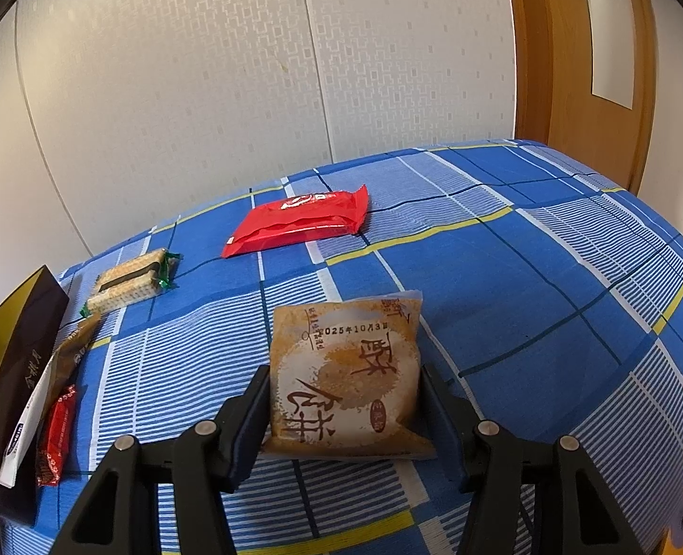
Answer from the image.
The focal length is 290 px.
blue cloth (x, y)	<538, 271>
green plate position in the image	Not in the image
